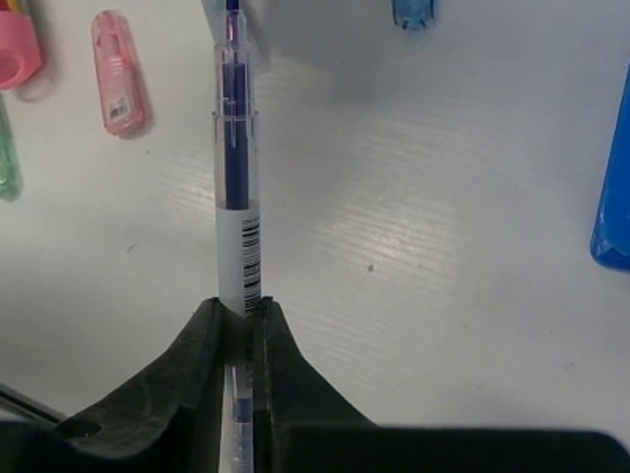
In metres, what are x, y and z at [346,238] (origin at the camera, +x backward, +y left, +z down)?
(-0.321, -0.016, 0.001)

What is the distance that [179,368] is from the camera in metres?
0.10

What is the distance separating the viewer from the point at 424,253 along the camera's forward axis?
307mm

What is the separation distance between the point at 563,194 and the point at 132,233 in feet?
0.77

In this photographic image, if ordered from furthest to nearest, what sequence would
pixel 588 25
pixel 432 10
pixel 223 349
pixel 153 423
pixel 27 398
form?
pixel 27 398
pixel 432 10
pixel 588 25
pixel 223 349
pixel 153 423

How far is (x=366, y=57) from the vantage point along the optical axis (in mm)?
331

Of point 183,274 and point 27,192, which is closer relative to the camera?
point 183,274

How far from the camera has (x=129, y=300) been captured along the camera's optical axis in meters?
0.36

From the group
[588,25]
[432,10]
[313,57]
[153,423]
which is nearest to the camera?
[153,423]

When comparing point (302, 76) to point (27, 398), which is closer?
point (302, 76)

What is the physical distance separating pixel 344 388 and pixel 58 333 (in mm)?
184

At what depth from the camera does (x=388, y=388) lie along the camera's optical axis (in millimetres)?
304

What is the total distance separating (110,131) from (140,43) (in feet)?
0.20

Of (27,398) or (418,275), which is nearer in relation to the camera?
(418,275)

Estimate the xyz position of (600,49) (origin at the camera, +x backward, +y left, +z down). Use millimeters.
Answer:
(-295, -132, -87)

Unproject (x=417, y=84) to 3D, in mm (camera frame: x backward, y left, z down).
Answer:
(-320, -52, -78)

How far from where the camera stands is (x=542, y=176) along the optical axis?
0.29 metres

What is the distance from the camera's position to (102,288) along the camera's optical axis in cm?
36.4

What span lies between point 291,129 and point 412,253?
95 mm

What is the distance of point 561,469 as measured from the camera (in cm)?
3.3

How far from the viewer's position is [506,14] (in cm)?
31.1

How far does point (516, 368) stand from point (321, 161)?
0.460 feet

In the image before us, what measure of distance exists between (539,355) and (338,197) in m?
0.12
